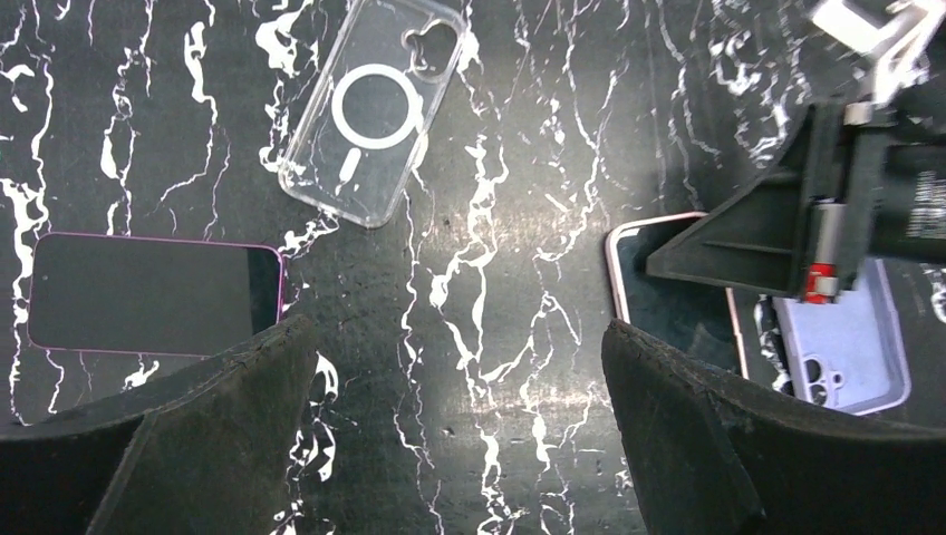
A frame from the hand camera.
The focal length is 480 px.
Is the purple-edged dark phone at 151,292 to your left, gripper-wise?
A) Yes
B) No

A

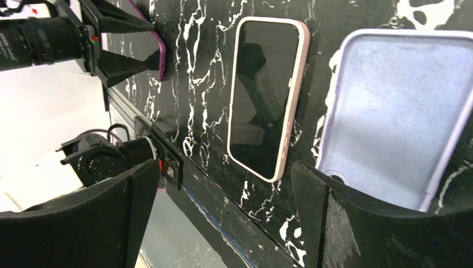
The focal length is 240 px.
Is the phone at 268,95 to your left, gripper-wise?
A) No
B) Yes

A

